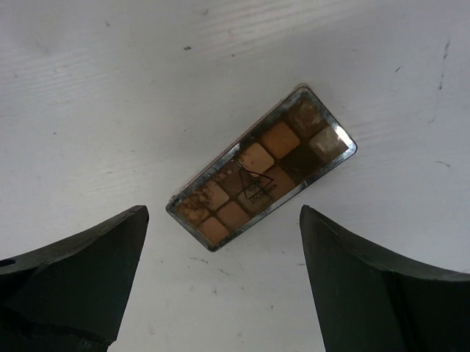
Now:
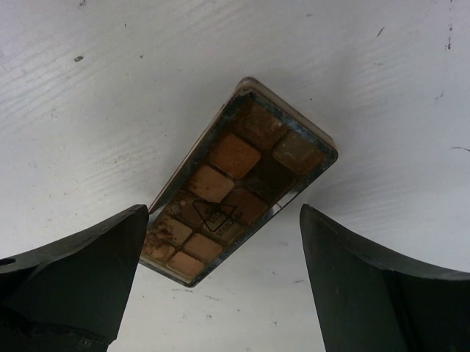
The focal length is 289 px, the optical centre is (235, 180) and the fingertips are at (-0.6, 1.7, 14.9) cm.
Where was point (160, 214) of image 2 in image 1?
[208, 179]
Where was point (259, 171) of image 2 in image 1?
[295, 155]
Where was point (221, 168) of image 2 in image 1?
[268, 147]
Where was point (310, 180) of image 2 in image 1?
[331, 167]
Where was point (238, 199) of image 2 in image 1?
[273, 175]
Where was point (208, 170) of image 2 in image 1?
[257, 147]
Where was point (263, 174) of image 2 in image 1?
[297, 157]
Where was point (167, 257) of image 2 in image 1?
[200, 220]
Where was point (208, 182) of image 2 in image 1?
[254, 157]
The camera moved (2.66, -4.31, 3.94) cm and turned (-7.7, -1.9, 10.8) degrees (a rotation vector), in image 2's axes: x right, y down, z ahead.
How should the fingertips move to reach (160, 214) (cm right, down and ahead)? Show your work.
Same point in image 1: (208, 179)
Lens distortion: small
Without the rotation = (208, 179) rotated by (7.7, 1.9, -10.8) degrees = (214, 144)
Shift in y = 144 - 214 = -70 px
Pixels from centre = 144 - 180 = -36 px
Depth = (focal length · move down - pixels from centre · move ahead) / shift = (289 · (-4.31) - (-36) · 3.94) / (-70) = (-1245.59 - (-141.84)) / (-70) = -1103.75 / (-70) = 15.8 cm
Right of the camera = (x - centre x) · depth / focal length = (160 - 235) · 15.8 / 289 = -4.1 cm
Down from the camera = (y - centre y) · depth / focal length = (214 - 180) · 15.8 / 289 = 1.9 cm
From the fingertips = (right, down, depth) - fingertips = (-4.1, 1.9, 15.8) - (-0.6, 1.7, 14.9) = (-3.5, 0.2, 0.9) cm
Between the fingers? maybe
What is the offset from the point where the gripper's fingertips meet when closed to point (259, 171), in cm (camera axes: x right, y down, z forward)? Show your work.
Same point in image 1: (295, 155)
Lens distortion: small
Without the rotation = (295, 155) rotated by (7.7, 1.9, -10.8) degrees = (297, 103)
Shift in y = 103 - 171 = -68 px
Pixels from centre = 103 - 180 = -77 px
Depth = (focal length · move down - pixels from centre · move ahead) / shift = (289 · (-4.31) - (-77) · 3.94) / (-68) = (-1245.59 - (-303.38)) / (-68) = -942.21 / (-68) = 13.9 cm
Right of the camera = (x - centre x) · depth / focal length = (259 - 235) · 13.9 / 289 = 1.2 cm
Down from the camera = (y - centre y) · depth / focal length = (171 - 180) · 13.9 / 289 = -0.4 cm
From the fingertips = (right, down, depth) - fingertips = (1.2, -0.4, 13.9) - (-0.6, 1.7, 14.9) = (1.8, -2.1, -1.0) cm
Between the fingers? no
